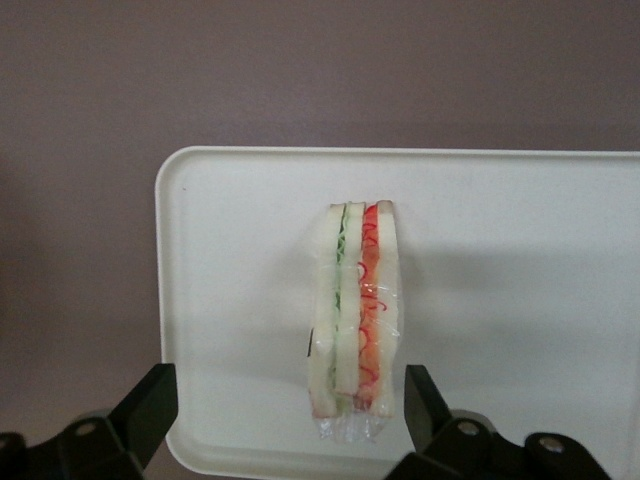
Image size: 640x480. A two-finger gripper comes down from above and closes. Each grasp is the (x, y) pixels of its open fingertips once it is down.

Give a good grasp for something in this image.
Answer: [[298, 308], [416, 317]]

